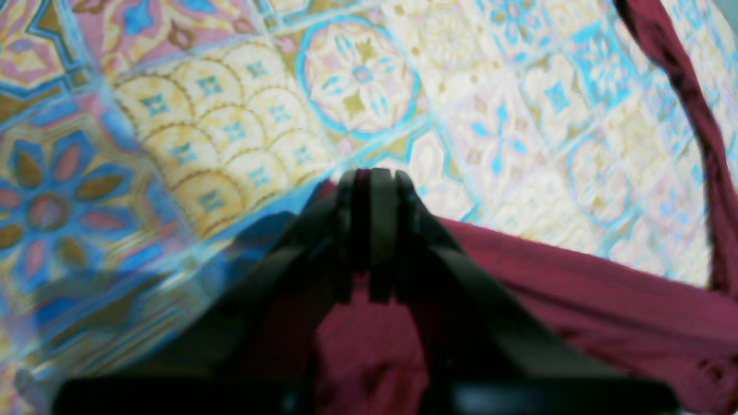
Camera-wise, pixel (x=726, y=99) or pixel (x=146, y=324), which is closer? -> pixel (x=146, y=324)
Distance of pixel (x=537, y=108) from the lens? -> 0.276 meters
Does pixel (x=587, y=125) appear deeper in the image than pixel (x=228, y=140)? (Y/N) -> Y
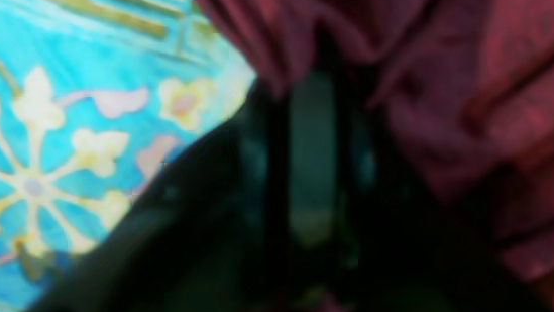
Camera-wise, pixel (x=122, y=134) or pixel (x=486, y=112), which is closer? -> pixel (x=486, y=112)
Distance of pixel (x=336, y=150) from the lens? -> 0.091 meters
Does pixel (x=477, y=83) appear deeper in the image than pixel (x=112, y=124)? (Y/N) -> N
